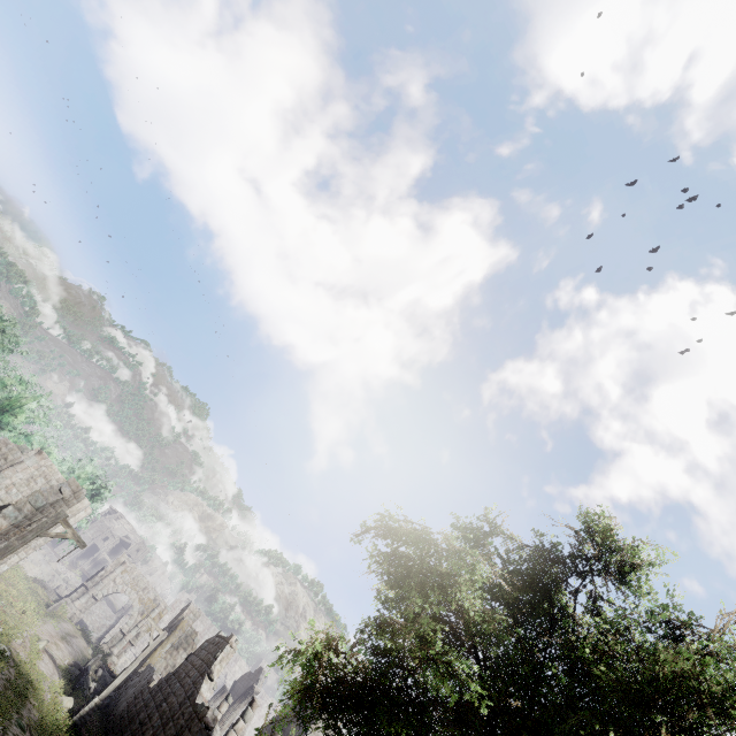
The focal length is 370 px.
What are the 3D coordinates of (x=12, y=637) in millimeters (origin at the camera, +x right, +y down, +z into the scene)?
(-18074, 13694, 18688)

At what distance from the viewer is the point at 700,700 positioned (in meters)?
5.57

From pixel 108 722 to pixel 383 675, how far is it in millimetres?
25863

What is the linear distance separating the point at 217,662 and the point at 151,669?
998 cm

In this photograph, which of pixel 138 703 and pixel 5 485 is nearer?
pixel 138 703

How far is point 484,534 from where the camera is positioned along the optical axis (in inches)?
457

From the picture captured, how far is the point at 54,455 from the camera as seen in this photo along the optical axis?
3675 centimetres

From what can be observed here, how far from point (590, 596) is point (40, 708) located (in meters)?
22.3

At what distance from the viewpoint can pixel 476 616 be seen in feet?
26.3

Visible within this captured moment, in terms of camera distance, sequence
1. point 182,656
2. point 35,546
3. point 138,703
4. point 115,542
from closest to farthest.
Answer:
1. point 138,703
2. point 35,546
3. point 182,656
4. point 115,542

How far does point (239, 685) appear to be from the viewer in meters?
36.6

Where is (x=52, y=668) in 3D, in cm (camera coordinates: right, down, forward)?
(-1759, 1675, 2050)

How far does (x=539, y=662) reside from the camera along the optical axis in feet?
29.3

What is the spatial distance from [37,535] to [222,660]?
40.0ft

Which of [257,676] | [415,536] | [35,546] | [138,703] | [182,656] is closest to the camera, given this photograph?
[415,536]

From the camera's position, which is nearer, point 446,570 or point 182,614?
point 446,570

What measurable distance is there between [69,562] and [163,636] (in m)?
61.7

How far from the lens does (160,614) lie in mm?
37344

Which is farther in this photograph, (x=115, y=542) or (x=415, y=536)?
(x=115, y=542)

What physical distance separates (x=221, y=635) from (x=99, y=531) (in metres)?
63.0

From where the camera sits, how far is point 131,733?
1825 centimetres

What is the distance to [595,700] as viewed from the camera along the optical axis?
22.2ft

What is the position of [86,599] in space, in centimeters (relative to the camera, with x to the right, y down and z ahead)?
(-2700, 2226, 3534)
